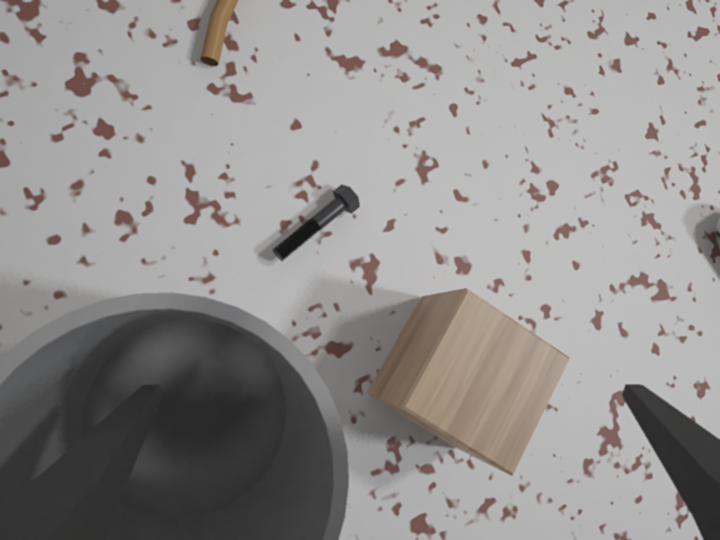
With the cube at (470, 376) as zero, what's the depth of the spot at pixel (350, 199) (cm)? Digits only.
3.1
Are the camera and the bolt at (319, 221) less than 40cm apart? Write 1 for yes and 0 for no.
1
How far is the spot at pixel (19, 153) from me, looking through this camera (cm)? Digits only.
17.8
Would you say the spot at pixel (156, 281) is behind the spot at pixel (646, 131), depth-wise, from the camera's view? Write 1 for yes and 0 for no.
0
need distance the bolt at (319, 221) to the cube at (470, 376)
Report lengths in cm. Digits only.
7.4
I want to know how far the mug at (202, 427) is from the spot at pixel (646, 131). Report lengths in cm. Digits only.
22.0
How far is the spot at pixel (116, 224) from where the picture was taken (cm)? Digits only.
18.3
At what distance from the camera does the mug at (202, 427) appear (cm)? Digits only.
17.8
